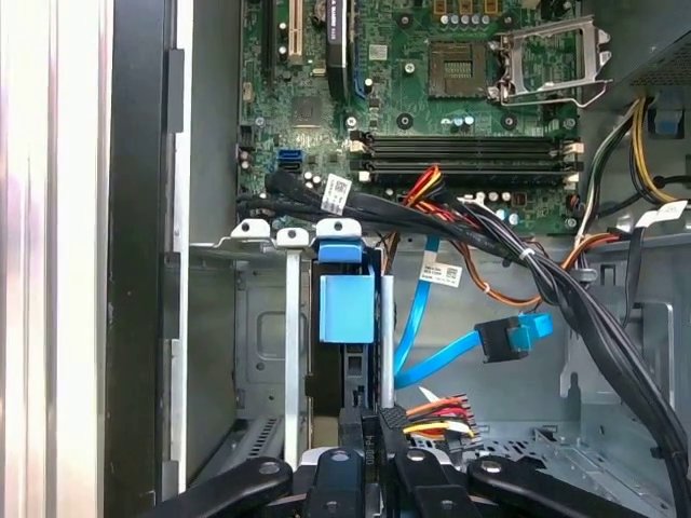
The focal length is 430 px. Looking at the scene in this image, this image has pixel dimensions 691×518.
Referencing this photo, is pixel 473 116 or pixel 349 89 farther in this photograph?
pixel 473 116

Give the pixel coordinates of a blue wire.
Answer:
(432, 362)

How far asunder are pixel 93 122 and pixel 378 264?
28.4 cm

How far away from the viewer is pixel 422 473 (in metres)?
0.104

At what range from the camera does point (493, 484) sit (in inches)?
3.98

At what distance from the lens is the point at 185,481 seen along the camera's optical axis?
0.156 meters

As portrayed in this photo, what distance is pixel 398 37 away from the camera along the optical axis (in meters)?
0.312

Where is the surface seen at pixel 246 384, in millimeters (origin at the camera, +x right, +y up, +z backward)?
(-72, -90, -319)

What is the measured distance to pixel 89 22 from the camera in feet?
1.097

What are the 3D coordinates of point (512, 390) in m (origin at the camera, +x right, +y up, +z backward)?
(0.126, -0.094, -0.319)

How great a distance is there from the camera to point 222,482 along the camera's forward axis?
0.098 meters

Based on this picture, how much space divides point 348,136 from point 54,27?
0.251 meters

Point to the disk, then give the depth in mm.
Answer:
[346,308], 166 mm

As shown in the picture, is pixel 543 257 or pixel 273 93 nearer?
pixel 543 257

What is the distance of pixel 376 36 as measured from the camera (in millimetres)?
313

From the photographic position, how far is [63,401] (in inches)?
12.93

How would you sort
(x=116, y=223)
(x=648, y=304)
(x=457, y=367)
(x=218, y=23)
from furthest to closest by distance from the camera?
(x=457, y=367) → (x=218, y=23) → (x=648, y=304) → (x=116, y=223)

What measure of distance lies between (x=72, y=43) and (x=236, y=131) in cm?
16.3

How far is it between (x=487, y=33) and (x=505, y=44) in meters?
0.016
